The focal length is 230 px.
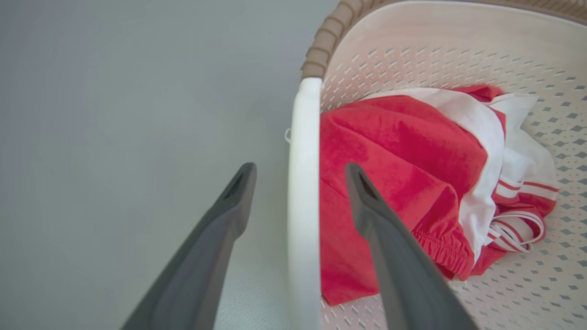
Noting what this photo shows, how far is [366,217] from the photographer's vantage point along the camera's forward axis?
77mm

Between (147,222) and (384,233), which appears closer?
(384,233)

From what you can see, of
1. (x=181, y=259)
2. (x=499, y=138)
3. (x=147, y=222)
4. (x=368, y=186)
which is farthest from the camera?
(x=147, y=222)

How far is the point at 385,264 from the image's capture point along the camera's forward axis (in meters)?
0.06

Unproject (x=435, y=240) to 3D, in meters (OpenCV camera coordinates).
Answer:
(0.092, 0.054, 0.142)

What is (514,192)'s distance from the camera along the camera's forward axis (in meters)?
0.18

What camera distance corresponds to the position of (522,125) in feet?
0.60

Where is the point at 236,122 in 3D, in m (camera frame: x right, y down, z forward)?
(-0.054, -0.034, 0.217)

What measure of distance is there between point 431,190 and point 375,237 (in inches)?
3.23

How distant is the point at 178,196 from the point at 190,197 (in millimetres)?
11

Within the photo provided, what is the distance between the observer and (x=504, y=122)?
0.480 feet

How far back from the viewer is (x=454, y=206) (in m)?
0.13

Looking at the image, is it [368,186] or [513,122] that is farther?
[513,122]

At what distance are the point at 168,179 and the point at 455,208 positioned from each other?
0.23 m

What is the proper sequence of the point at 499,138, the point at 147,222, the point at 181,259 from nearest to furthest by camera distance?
the point at 181,259
the point at 499,138
the point at 147,222

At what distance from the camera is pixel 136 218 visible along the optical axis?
197 mm

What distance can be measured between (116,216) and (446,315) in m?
0.24

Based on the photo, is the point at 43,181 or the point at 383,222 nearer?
the point at 383,222

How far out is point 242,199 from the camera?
3.32 inches

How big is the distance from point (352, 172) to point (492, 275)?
209 millimetres

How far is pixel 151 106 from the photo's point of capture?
0.21 metres

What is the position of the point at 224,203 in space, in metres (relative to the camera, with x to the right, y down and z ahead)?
(-0.025, 0.017, 0.081)

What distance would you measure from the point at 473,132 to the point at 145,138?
0.857 feet
